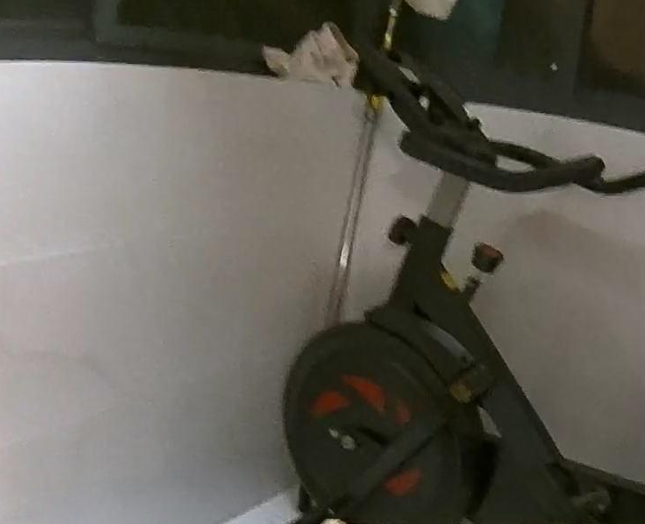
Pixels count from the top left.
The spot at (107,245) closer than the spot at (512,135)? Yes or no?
yes
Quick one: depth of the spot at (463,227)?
about 1.41 metres
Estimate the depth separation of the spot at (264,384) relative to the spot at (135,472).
about 0.23 metres
